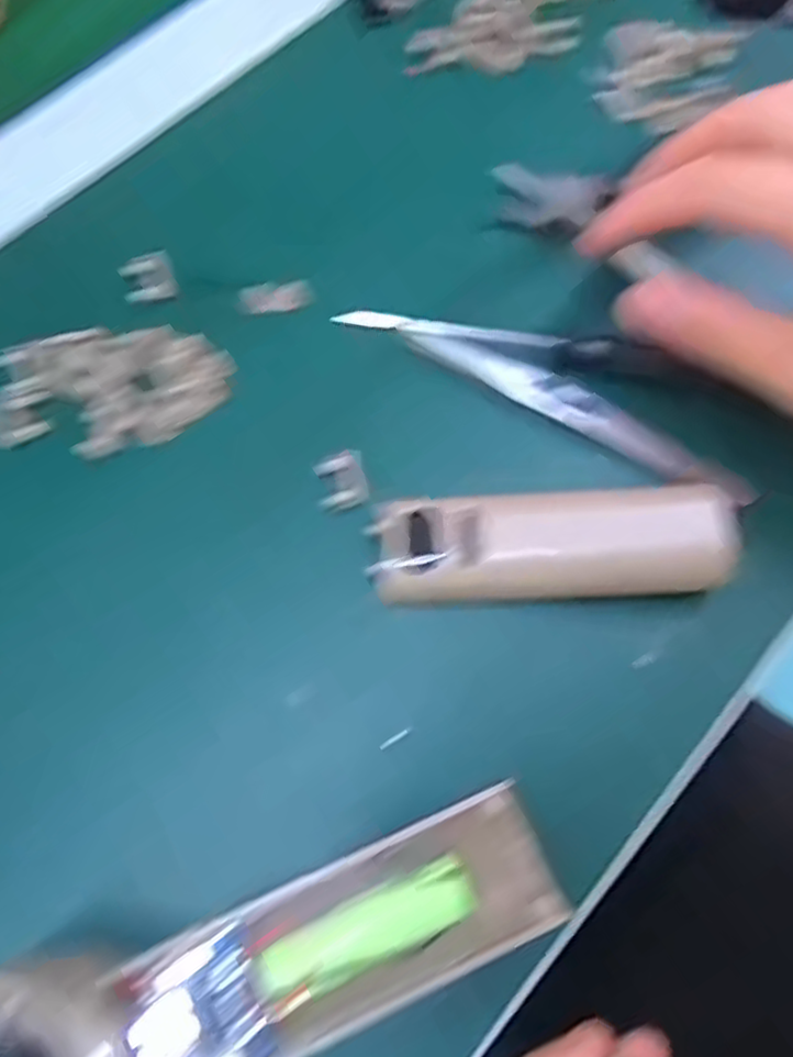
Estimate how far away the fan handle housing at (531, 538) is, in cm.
23.4
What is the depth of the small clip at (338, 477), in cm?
25.5
